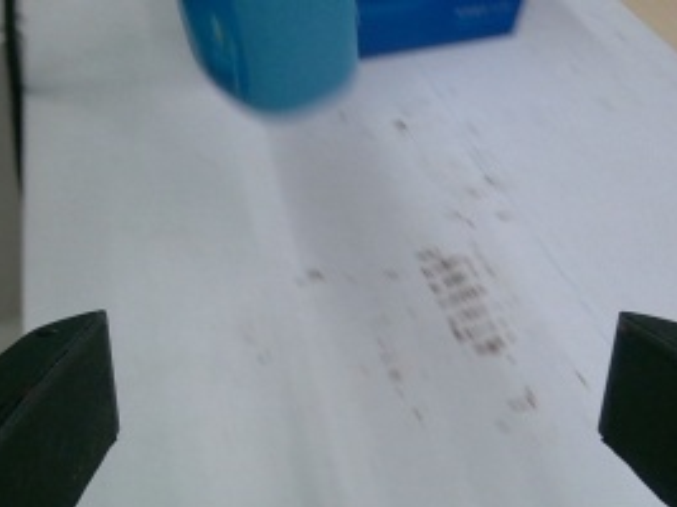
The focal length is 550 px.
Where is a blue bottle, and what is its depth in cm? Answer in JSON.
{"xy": [275, 46], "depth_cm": 14.3}
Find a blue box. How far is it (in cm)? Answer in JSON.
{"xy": [406, 31], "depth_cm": 41.9}
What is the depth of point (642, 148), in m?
0.374
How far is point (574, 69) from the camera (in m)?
0.423
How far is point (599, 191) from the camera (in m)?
0.352
